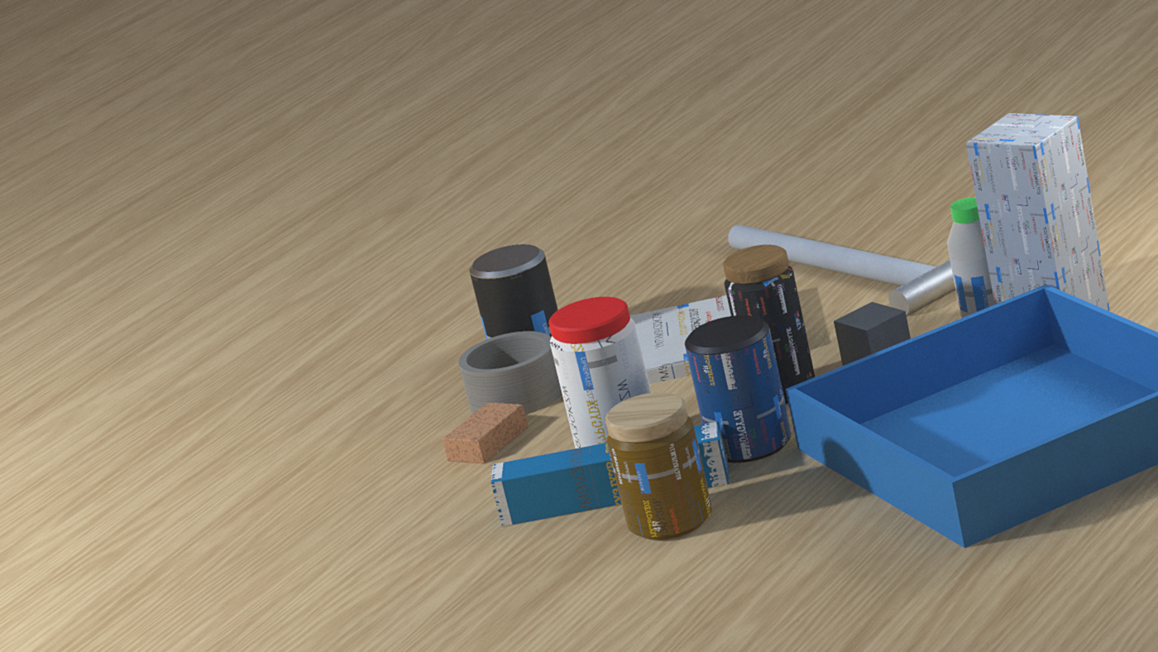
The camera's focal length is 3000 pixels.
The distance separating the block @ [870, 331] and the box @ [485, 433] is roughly 1 ft.
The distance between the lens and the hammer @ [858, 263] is 10 ft.
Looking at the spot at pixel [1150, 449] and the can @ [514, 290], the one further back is the can @ [514, 290].
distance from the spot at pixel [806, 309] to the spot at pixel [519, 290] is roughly 1 ft
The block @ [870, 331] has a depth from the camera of 9 ft.
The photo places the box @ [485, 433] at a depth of 9 ft.
